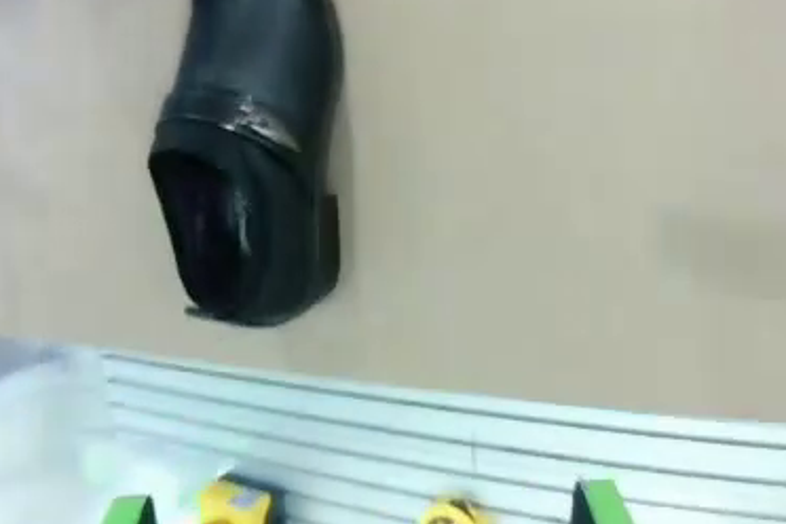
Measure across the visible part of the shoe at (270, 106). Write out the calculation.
Physical span ≈ 10.1 cm
Edges: (164, 105), (335, 107)
Apparent span = √((335 − 164)² + (107 − 105)²) = 171 px
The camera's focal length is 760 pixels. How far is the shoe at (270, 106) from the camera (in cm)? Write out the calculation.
Distance = focal length × physical span / apparent span = 760 × 10.1 / 171 = 44.9 cm
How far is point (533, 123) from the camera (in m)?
0.403
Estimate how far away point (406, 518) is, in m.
0.693
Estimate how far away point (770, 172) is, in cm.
34.3
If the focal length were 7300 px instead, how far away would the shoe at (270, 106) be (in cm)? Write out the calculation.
Distance = focal length × physical span / apparent span = 7300 × 10.1 / 171 = 431.2 cm
